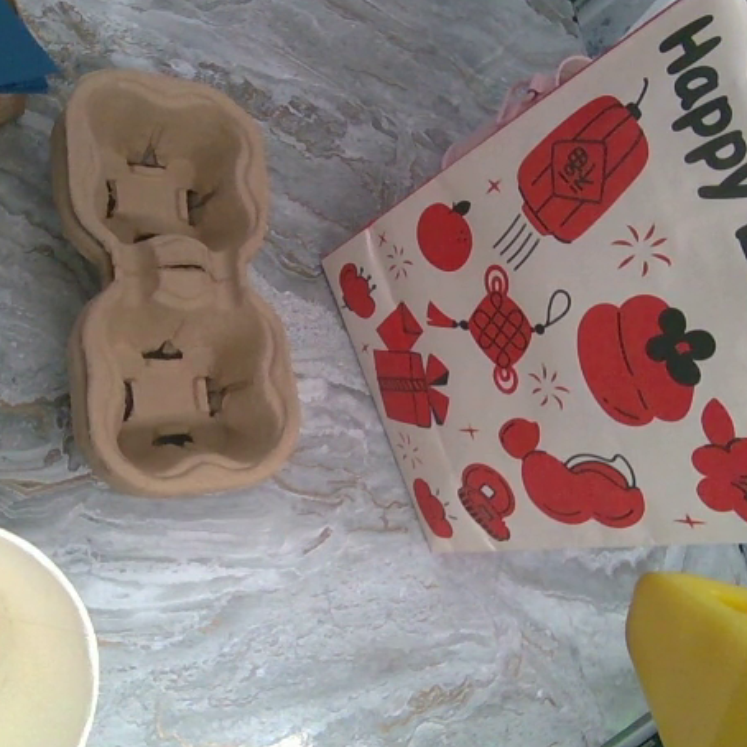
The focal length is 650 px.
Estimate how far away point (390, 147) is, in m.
0.50
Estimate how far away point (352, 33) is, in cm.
51.3
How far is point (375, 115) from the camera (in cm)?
50.3
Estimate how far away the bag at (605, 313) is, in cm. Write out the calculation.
Physical size ≈ 20.4 cm
Edges: (526, 105), (692, 542)
Size in pixels = √((692 − 526)² + (542 − 105)²) = 467 px
Depth = focal length × physical size ÷ size in pixels = 650 × 20.4 ÷ 467 = 28.4 cm
